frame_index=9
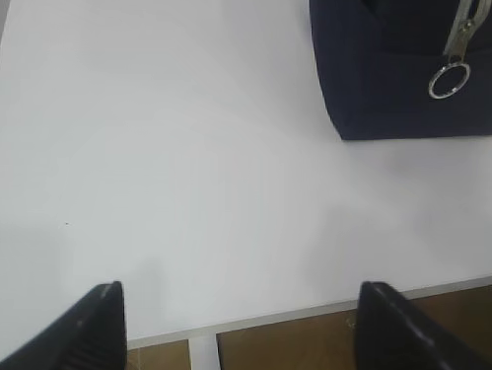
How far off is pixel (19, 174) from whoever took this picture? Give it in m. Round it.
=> ~0.41m
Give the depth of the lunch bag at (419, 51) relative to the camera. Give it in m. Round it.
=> ~0.32m
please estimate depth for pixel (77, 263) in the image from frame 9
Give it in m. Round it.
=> ~0.36m
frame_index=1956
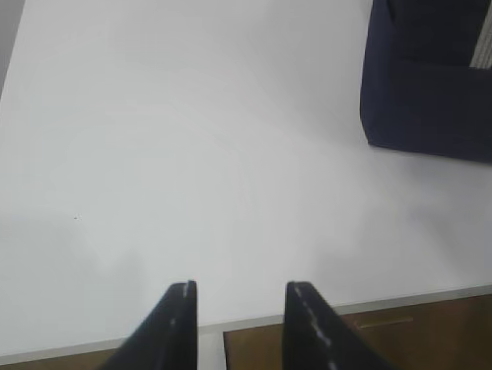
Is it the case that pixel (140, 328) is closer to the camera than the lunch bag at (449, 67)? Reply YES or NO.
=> YES
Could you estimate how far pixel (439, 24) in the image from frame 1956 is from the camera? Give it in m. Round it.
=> ~0.31m
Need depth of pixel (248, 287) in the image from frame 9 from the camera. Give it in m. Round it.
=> ~0.34m
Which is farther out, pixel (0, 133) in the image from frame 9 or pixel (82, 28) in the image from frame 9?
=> Pixel (82, 28) in the image from frame 9
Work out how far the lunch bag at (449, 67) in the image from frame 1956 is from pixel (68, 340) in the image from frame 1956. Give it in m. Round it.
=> ~0.32m
